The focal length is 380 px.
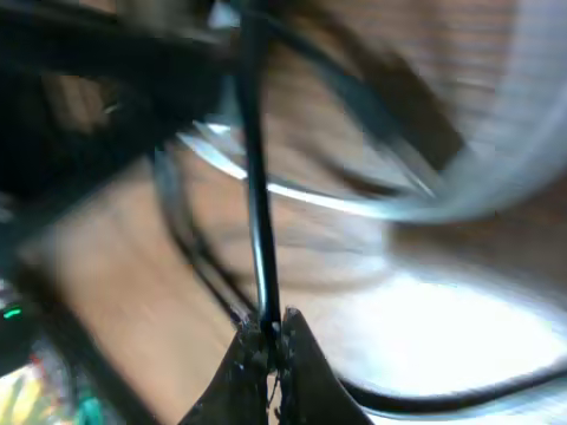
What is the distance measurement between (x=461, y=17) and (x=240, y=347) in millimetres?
86

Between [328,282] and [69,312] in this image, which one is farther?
[69,312]

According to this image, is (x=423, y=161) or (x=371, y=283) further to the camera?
(x=371, y=283)

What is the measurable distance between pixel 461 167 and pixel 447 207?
11mm

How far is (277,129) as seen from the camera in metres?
0.130

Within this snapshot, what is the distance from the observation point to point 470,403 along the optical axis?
109 millimetres

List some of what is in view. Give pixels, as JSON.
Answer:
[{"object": "black cable", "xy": [253, 202]}]

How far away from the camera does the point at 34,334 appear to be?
0.354 metres

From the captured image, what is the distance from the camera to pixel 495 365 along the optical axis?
0.102 m

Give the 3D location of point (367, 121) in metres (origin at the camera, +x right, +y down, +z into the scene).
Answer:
(0.023, -0.025, 0.108)

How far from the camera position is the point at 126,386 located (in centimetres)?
30.9

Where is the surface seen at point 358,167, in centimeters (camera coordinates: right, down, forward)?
(2.2, -1.3, 11.4)

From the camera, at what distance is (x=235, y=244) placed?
16.2 cm

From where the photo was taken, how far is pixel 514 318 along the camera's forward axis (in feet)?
0.315

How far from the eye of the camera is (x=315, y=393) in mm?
61

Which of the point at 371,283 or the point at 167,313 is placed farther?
the point at 167,313

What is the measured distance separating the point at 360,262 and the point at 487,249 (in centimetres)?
3.7

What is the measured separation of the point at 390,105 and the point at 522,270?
5.2cm
